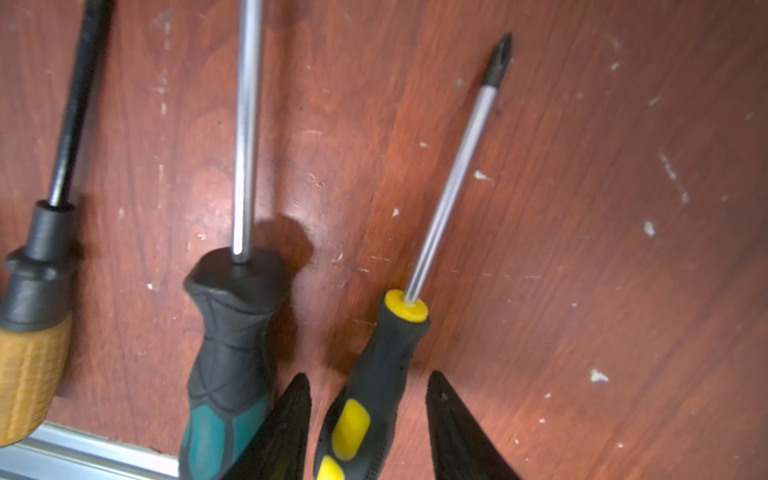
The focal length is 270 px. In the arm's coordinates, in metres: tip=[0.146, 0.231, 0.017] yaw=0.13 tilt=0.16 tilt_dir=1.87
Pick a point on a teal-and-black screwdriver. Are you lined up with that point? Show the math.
Teal-and-black screwdriver: at (232, 332)
Spot straight below the gripper: (375, 390)
Gap right in the image: about -0.039 m
Gap up in the image: about 0.030 m
Image right, in the arm's axes = (cos(yaw), sin(yaw)) = (cos(0.13), sin(0.13)) = (0.992, 0.130)
Image up, in the arm's axes = (-sin(yaw), cos(yaw)) = (-0.130, 0.992)
Move = gap right * image right + gap up * image up = -0.039 * (0.992, 0.130) + 0.030 * (-0.130, 0.992) = (-0.043, 0.025) m
Target = tip + move = (0.146, 0.231) + (-0.043, 0.025) = (0.103, 0.256) m
Length of the move = sqrt((-0.043)^2 + 0.025^2) = 0.050 m
Lined up (within 0.02 m)? 0.050 >= 0.02, so no
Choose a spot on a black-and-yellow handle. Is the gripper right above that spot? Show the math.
Black-and-yellow handle: at (399, 332)
Spot straight below the gripper: (375, 390)
Gap right in the image: about 0.007 m
Gap up in the image: about 0.025 m
Image right, in the arm's axes = (cos(yaw), sin(yaw)) = (cos(0.13), sin(0.13)) = (0.992, 0.130)
Image up, in the arm's axes = (-sin(yaw), cos(yaw)) = (-0.130, 0.992)
Move = gap right * image right + gap up * image up = 0.007 * (0.992, 0.130) + 0.025 * (-0.130, 0.992) = (0.004, 0.026) m
Target = tip + move = (0.146, 0.231) + (0.004, 0.026) = (0.150, 0.257) m
Length of the move = sqrt(0.004^2 + 0.026^2) = 0.026 m
Lined up (within 0.02 m)? 0.026 >= 0.02, so no
